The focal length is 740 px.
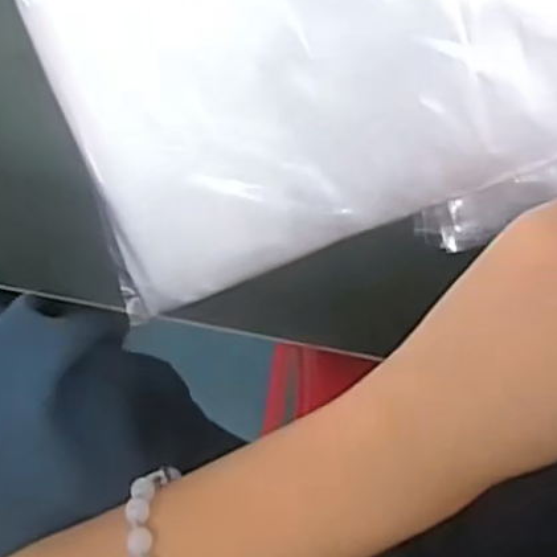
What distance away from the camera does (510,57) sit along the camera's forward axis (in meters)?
0.261

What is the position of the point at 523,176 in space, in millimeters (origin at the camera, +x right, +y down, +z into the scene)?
(92, -40, 279)

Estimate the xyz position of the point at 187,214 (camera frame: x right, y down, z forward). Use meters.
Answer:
(-0.037, -0.027, 0.294)

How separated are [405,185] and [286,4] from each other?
0.083m

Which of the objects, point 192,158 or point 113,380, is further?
point 113,380

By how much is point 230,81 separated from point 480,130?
9.6 centimetres

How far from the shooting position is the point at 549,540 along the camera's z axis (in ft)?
1.621

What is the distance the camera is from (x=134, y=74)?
0.901ft

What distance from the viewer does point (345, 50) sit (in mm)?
266

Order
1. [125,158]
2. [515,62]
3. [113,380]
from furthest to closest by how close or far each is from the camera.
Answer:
[113,380] → [125,158] → [515,62]

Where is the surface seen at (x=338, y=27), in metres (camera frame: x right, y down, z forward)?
(0.022, -0.094, 0.263)

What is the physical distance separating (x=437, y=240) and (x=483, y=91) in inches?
2.46

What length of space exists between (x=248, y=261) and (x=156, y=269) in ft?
0.123

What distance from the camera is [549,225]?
225mm

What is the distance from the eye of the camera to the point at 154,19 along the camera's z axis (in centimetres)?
26.8

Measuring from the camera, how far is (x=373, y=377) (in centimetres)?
25.6

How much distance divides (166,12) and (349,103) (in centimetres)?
7.8

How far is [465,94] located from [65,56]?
0.155 meters

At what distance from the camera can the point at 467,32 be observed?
10.21 inches

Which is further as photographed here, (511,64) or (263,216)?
(263,216)

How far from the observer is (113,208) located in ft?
0.973

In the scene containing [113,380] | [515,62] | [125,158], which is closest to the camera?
[515,62]

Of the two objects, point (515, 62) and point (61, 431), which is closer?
point (515, 62)
